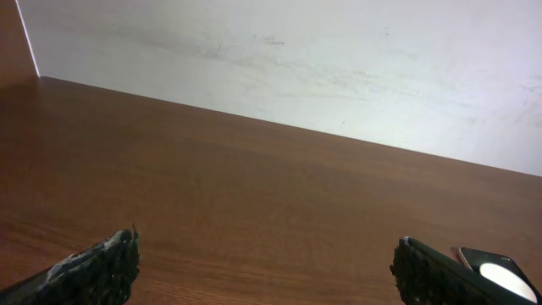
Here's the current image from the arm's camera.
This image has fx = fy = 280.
what's the forward distance to the phone at (492, 265) from the fingertips along the approach axis
Measure in cm. Roughly is fine. Return JSON. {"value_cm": 18}
Relative to where the hand is now, is the phone at (492, 265) left or right? Return JSON. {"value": "right"}
